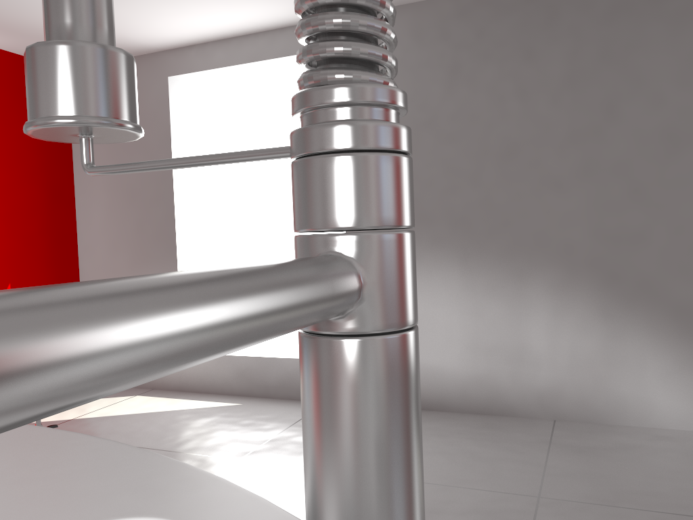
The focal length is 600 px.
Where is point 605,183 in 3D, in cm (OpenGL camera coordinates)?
(147, 44, -341)

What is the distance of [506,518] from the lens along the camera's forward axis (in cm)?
239

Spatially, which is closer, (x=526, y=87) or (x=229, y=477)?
(x=229, y=477)

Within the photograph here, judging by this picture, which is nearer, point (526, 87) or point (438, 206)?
point (526, 87)

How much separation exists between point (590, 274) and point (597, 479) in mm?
1204

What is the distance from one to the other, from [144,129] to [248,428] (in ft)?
8.04

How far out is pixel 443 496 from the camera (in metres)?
2.61

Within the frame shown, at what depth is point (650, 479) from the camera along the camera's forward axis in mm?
2698

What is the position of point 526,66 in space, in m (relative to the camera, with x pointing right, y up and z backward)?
(1.06, 1.15, -3.54)

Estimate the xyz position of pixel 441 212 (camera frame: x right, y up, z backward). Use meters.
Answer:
(0.60, 0.30, -3.78)

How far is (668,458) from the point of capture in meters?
2.94

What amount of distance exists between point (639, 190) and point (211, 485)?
10.8 ft

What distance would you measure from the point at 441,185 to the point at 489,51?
2.77 feet

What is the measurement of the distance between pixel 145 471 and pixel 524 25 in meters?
3.51

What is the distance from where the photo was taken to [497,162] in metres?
3.64

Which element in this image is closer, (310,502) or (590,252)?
(310,502)

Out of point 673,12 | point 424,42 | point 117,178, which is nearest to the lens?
point 673,12

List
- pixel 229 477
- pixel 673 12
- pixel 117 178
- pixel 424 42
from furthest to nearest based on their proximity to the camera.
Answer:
pixel 117 178, pixel 424 42, pixel 673 12, pixel 229 477

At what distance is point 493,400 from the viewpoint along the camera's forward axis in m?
3.72

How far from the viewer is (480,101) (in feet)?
12.0

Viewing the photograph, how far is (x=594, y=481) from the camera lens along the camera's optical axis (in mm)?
2707

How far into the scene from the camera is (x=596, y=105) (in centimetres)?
341

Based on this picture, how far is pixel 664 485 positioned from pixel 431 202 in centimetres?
199
